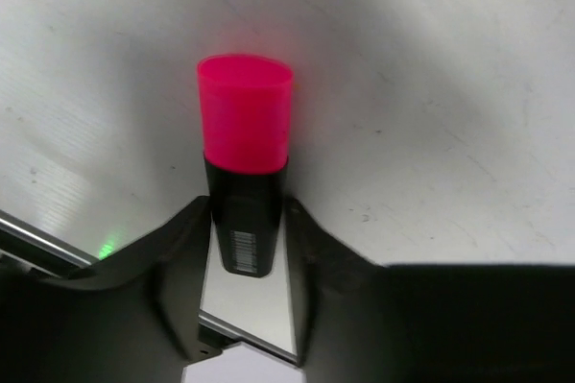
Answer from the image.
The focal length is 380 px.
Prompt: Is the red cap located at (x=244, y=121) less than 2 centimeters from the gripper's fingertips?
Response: no

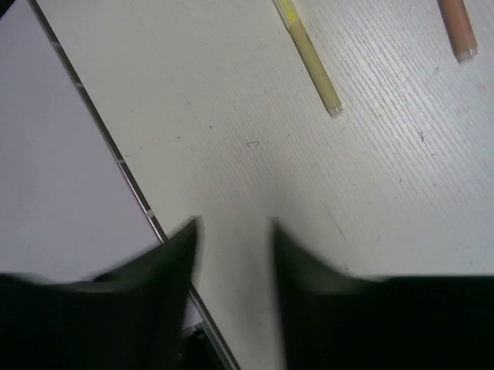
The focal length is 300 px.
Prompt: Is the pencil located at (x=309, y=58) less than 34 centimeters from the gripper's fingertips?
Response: yes

